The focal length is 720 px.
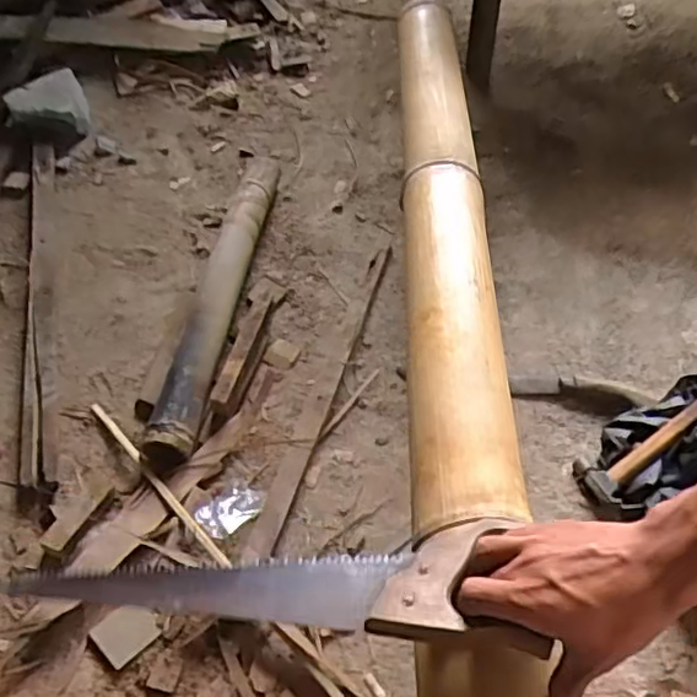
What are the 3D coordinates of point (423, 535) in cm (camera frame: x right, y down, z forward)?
(5.7, 14.2, 55.0)

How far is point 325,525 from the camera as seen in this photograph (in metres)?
0.889

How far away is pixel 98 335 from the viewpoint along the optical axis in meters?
1.018

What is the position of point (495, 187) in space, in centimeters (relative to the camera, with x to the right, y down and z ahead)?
(26.9, -29.6, 132.4)

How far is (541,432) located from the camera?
0.986 metres

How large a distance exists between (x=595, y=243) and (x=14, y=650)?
1.029 m

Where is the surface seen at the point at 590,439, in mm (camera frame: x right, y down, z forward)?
(328, 124, 977)

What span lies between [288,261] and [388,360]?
0.241m

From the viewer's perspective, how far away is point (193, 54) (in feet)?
4.405

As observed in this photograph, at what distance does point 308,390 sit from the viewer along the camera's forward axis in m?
1.008

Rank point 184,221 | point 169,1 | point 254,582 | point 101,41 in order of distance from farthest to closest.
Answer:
1. point 169,1
2. point 101,41
3. point 184,221
4. point 254,582

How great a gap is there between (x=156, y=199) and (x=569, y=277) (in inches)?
27.08

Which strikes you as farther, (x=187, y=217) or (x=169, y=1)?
(x=169, y=1)

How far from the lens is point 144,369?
3.228ft

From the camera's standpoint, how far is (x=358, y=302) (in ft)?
3.590

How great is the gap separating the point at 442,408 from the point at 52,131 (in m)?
0.938

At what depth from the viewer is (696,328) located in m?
1.107

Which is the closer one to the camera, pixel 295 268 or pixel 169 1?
pixel 295 268

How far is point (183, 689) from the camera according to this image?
77.6 centimetres

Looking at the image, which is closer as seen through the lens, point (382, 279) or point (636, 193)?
point (382, 279)

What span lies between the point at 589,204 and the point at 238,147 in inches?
25.19

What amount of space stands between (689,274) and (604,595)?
35.63 inches

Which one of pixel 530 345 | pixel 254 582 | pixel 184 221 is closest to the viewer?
pixel 254 582
